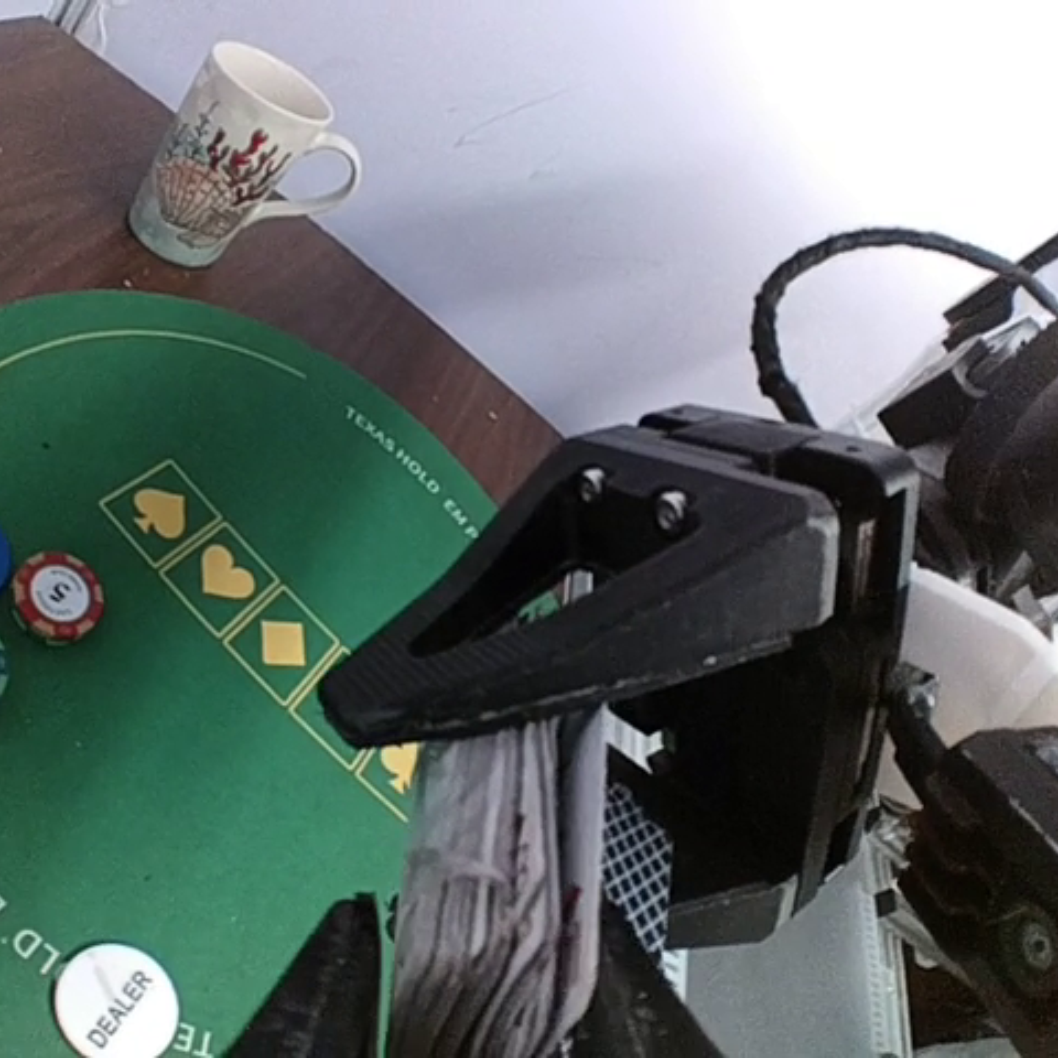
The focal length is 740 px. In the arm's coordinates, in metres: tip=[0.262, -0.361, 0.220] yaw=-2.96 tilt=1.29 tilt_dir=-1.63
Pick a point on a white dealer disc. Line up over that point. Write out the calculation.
White dealer disc: at (117, 1001)
Going straight down, the gripper lands at: (109, 1009)
Error right in the picture ≈ 0.003 m
Error up in the picture ≈ 0.005 m
Picture right, in the arm's axes = (cos(yaw), sin(yaw)) = (cos(-2.96), sin(-2.96)) = (-0.984, -0.181)
Picture up, in the arm's axes = (-sin(yaw), cos(yaw)) = (0.181, -0.984)
Move = error right * picture right + error up * picture up = 0.003 * (-0.984, -0.181) + 0.005 * (0.181, -0.984) = (-0.002, -0.005) m
New position = tip + move = (0.262, -0.361) + (-0.002, -0.005) = (0.260, -0.366) m
Distance to move = sqrt((-0.002)^2 + (-0.005)^2) = 0.005 m
Lined up before the move (within 0.02 m)? 0.005 < 0.02, so yes
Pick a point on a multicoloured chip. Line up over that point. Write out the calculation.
Multicoloured chip: at (58, 594)
Going straight down, the gripper lands at: (109, 1009)
Error right in the picture ≈ -0.069 m
Error up in the picture ≈ 0.152 m
Picture right, in the arm's axes = (cos(yaw), sin(yaw)) = (cos(-2.96), sin(-2.96)) = (-0.984, -0.181)
Picture up, in the arm's axes = (-sin(yaw), cos(yaw)) = (0.181, -0.984)
Move = error right * picture right + error up * picture up = -0.069 * (-0.984, -0.181) + 0.152 * (0.181, -0.984) = (0.095, -0.137) m
New position = tip + move = (0.262, -0.361) + (0.095, -0.137) = (0.357, -0.498) m
Distance to move = sqrt(0.095^2 + (-0.137)^2) = 0.167 m
Lined up before the move (within 0.02 m)? 0.167 >= 0.02, so no
